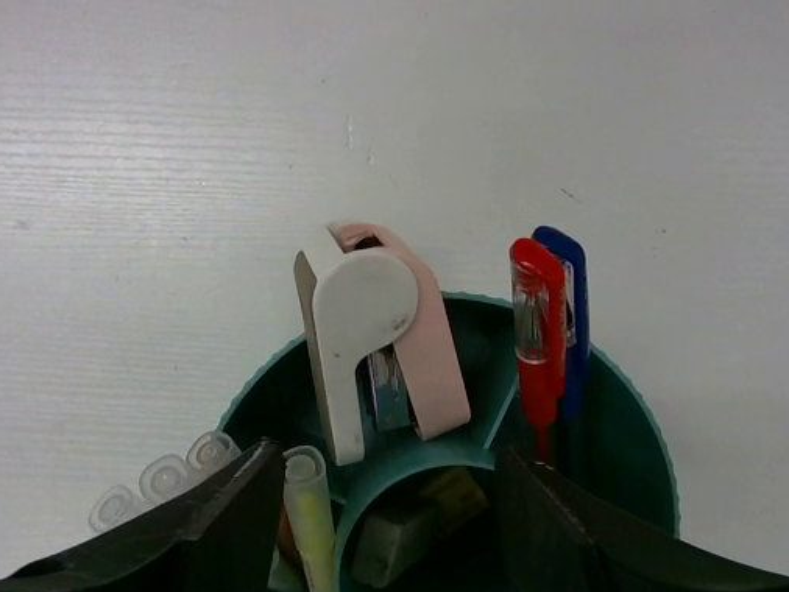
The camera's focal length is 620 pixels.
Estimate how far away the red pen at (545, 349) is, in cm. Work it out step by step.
Actual size: about 1.2 cm
Edge pixels: (516, 351), (564, 349)
Size in the image = sqrt((564 - 516)^2 + (351 - 349)^2) = 48 px
Depth = focal length * actual size / size in the image = 620 * 1.2 / 48 = 15.5 cm
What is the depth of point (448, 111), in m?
0.262
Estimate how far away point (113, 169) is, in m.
0.256
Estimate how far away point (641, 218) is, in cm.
27.2
